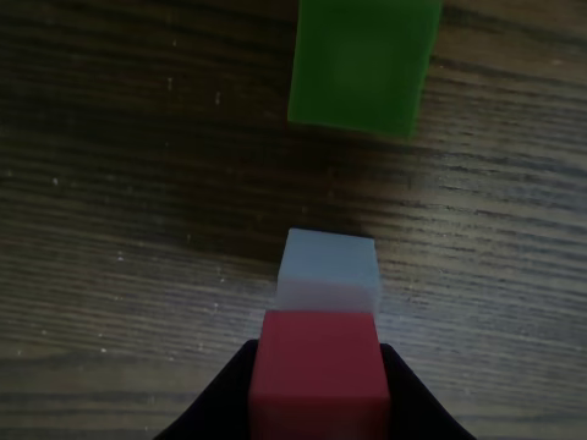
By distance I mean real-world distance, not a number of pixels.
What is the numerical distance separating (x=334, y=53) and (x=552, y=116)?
0.07m

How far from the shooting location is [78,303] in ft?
0.46

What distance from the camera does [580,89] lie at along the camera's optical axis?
98mm

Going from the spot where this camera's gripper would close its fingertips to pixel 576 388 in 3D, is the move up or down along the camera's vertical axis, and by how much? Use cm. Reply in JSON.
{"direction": "down", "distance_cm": 2.5}

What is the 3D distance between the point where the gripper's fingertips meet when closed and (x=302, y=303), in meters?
0.02

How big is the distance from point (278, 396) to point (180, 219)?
0.223ft

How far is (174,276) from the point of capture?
0.435ft

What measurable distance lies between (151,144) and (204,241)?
33 millimetres

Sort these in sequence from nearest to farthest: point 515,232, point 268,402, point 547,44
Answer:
1. point 268,402
2. point 547,44
3. point 515,232

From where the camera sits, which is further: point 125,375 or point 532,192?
point 125,375

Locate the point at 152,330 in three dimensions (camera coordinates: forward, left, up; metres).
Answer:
(0.143, 0.050, -0.039)

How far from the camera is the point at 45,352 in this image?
15.2cm

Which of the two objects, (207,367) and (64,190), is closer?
(64,190)

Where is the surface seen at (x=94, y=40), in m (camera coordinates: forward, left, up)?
(0.105, 0.052, 0.047)

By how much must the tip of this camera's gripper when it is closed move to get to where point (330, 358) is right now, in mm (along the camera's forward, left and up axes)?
(-15, -3, 7)

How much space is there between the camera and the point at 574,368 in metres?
0.13

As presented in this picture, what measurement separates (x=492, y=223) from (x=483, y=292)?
2.5 cm

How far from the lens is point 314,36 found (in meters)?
0.07

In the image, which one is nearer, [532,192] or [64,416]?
[532,192]

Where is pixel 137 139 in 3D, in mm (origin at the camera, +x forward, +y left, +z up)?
(115, 44, 23)

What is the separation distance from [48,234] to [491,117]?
0.14m

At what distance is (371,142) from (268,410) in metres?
0.07

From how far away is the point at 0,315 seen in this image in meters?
0.15

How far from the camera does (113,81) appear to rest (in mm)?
109

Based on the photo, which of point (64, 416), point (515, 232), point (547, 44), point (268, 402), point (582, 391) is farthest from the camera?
point (64, 416)

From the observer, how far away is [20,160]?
121 millimetres

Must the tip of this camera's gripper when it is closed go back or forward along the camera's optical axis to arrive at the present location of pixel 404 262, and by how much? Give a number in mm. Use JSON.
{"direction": "forward", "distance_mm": 27}
